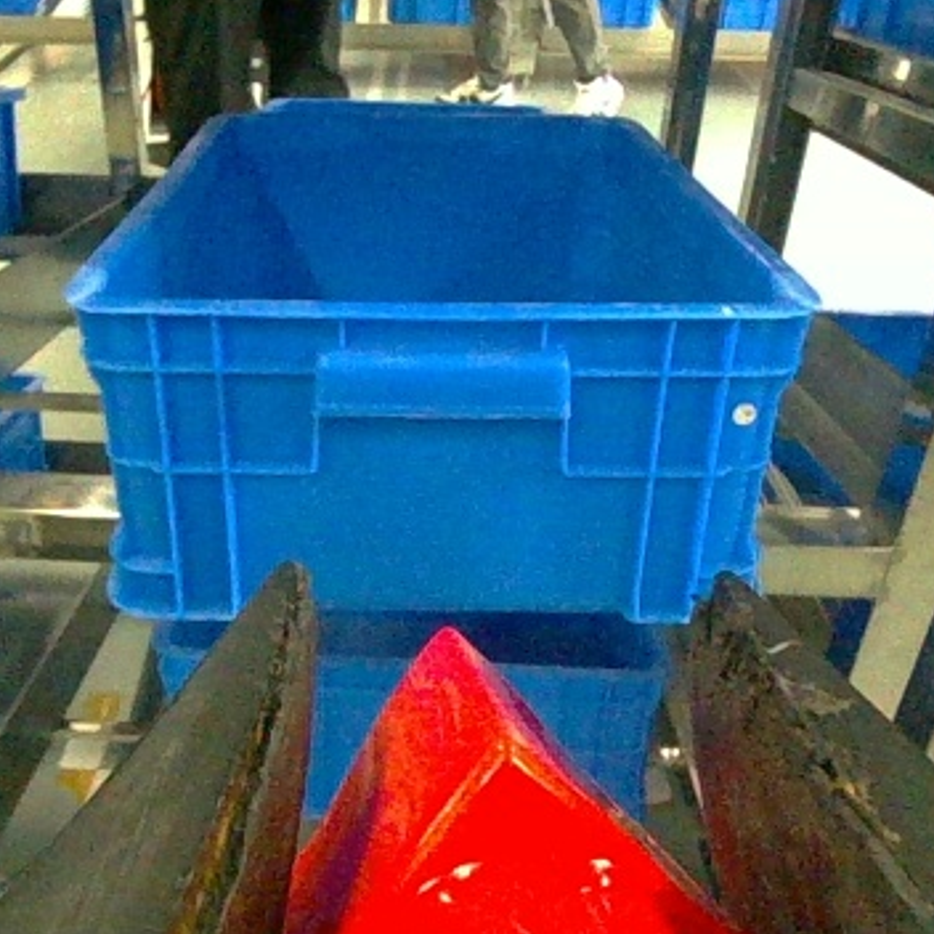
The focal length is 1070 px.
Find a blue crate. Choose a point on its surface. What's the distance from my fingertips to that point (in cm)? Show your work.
Where the fingertips would meet: at (483, 617), depth: about 10.1 cm
Blue crate: at (447, 356), depth: about 44.8 cm
Forward = object depth - fingertip depth = 44.8 - 10.1 = 34.7 cm
Right of the fingertips: about 1.5 cm
Down from the fingertips: about -3.1 cm
Total distance = sqrt(forward^2 + right^2 + down^2) = sqrt(34.7^2 + 1.5^2 + (-3.1)^2) = 34.9 cm
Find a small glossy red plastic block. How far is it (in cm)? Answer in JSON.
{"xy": [465, 861], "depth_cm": 7.4}
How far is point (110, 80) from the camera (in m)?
1.211
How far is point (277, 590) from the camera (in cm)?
8.6
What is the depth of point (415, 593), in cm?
50.3
